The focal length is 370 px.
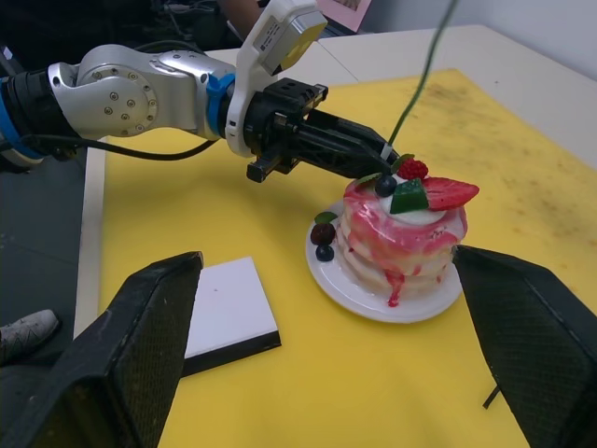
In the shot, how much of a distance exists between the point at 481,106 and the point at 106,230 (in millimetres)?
474

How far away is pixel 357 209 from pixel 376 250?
2.9 centimetres

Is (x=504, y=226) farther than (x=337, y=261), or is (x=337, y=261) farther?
(x=504, y=226)

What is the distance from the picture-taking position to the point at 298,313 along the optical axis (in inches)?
10.03

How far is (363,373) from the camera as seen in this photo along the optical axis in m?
0.226

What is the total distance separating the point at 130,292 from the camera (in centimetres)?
7.2

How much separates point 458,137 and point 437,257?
261 millimetres

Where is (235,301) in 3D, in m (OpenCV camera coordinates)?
(-0.043, 0.054, 0.249)

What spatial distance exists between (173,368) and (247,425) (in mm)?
147

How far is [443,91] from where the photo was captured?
1.665 feet

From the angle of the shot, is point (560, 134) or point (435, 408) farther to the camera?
point (560, 134)

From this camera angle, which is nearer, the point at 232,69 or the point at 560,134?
the point at 232,69

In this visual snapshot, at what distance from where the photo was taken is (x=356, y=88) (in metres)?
0.498

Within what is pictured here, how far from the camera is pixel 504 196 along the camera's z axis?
356 millimetres

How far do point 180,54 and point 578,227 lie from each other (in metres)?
0.378

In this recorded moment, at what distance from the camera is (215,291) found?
25.3 centimetres

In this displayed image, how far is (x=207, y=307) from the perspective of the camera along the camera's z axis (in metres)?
0.244

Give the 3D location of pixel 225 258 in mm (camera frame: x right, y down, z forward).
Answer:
(-57, 28, 284)

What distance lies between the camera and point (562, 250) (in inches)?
12.16

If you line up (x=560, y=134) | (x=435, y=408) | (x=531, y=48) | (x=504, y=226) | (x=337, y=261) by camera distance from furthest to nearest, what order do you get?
(x=531, y=48) > (x=560, y=134) > (x=504, y=226) > (x=337, y=261) > (x=435, y=408)

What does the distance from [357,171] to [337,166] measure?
0.015 metres

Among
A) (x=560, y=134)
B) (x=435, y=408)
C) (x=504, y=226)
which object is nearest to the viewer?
(x=435, y=408)

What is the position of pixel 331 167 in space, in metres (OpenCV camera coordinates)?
(0.025, -0.040, 0.267)
